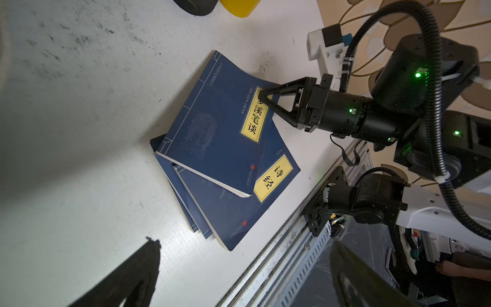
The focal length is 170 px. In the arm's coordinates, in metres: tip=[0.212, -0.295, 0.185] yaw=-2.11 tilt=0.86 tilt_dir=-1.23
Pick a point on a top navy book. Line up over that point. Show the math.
Top navy book: pixel (213, 132)
Going straight down, the gripper lands at: (169, 210)
Offset right in the picture ≈ 0.039 m
Offset up in the picture ≈ 0.095 m
Picture right, in the arm's axes = (cos(yaw), sin(yaw)) = (cos(-2.11), sin(-2.11)) = (-0.513, -0.858)
Picture up, in the arm's axes = (-sin(yaw), cos(yaw)) = (0.858, -0.513)
Move = offset right × picture right + offset up × picture up = 0.039 × (-0.513, -0.858) + 0.095 × (0.858, -0.513) = (0.062, -0.082) m
New position = tip + move = (0.212, -0.295) + (0.062, -0.082) = (0.274, -0.377) m
Distance to move = √(0.062² + (-0.082)²) = 0.103 m
Lined up already (within 0.02 m)? 0.103 ≥ 0.02, so no
